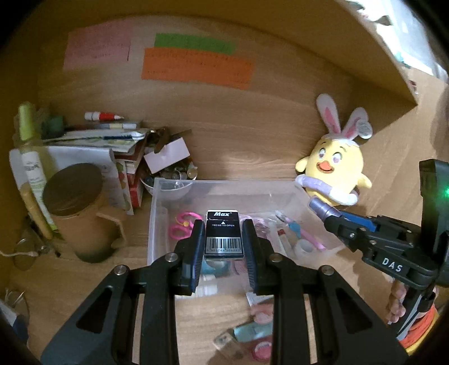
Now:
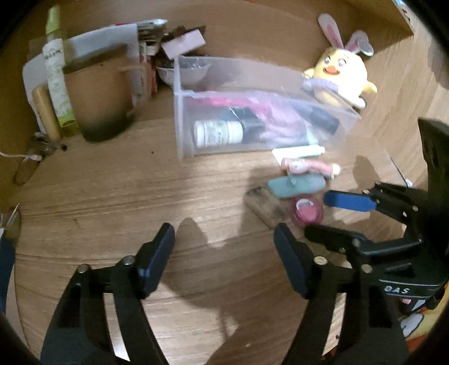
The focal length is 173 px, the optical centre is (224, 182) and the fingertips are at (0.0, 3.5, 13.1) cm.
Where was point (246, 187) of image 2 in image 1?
[216, 332]
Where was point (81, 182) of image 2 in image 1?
[80, 301]
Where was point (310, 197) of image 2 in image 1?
[269, 339]
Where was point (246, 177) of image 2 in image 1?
[217, 322]
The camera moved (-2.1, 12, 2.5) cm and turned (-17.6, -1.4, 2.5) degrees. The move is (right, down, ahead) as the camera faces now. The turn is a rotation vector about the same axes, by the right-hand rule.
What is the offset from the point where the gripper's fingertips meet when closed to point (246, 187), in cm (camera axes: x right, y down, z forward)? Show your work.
Same point in image 1: (216, 332)
Lens distortion: too large to triangulate
Depth ≈ 16.9 cm
Right of the camera = (x - centre x) × depth / focal length = (246 - 224) × 16.9 / 173 = 2.1 cm
Down from the camera = (y - centre y) × depth / focal length = (187 - 182) × 16.9 / 173 = 0.5 cm
From the fingertips = (right, down, depth) - fingertips = (2.1, 0.5, 16.9) - (0.0, 3.5, 13.1) = (2.1, -3.0, 3.8) cm
Between the fingers? no
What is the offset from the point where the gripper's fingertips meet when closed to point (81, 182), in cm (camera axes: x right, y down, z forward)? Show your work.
Same point in image 1: (80, 301)
Lens distortion: too large to triangulate
Depth ≈ 14.2 cm
Right of the camera ≈ -15.7 cm
Down from the camera ≈ 0.1 cm
From the fingertips = (right, down, depth) - fingertips = (-15.7, 0.1, 14.2) - (0.0, 3.5, 13.1) = (-15.7, -3.4, 1.1) cm
Between the fingers? no
